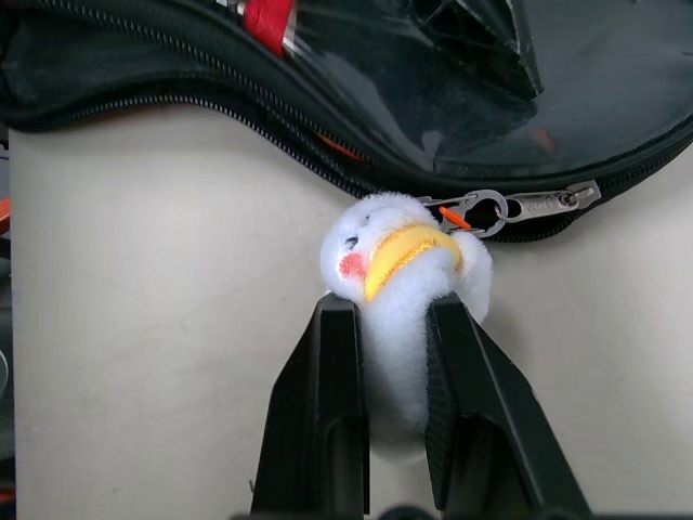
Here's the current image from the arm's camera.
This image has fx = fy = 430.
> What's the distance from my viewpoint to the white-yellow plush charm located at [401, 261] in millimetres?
That's 77 millimeters.
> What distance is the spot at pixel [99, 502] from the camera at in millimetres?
Around 117 millimeters.
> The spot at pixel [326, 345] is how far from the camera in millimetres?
The camera is 68 millimeters from the spot at pixel [326, 345].
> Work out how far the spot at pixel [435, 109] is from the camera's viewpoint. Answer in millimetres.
Close to 114 millimeters.
